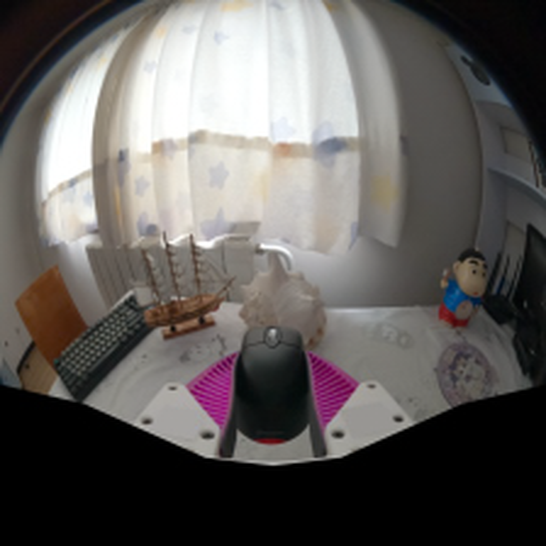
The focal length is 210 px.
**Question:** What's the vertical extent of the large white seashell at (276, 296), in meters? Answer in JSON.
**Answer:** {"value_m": 0.149}

